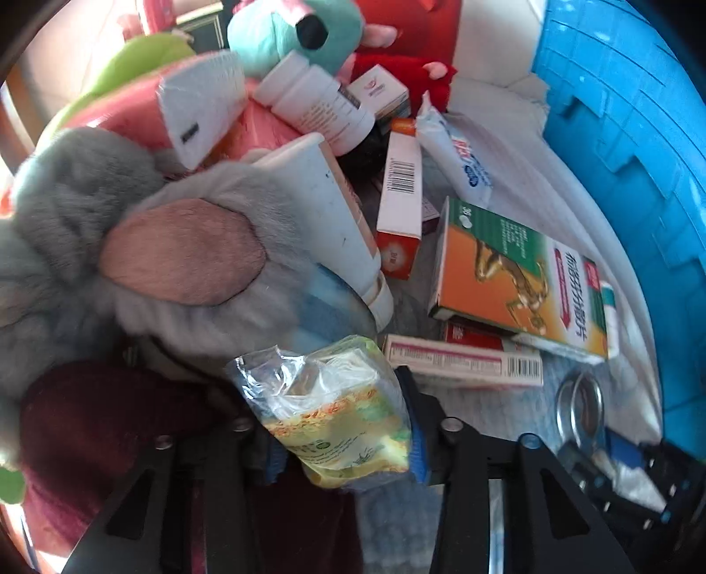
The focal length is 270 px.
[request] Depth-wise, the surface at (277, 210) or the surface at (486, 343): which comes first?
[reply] The surface at (277, 210).
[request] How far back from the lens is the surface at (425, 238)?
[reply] 19.2 centimetres.
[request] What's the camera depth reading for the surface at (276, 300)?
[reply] 8.5 centimetres.
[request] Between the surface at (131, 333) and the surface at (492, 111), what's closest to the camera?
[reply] The surface at (131, 333).
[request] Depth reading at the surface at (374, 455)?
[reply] 8.4 centimetres.
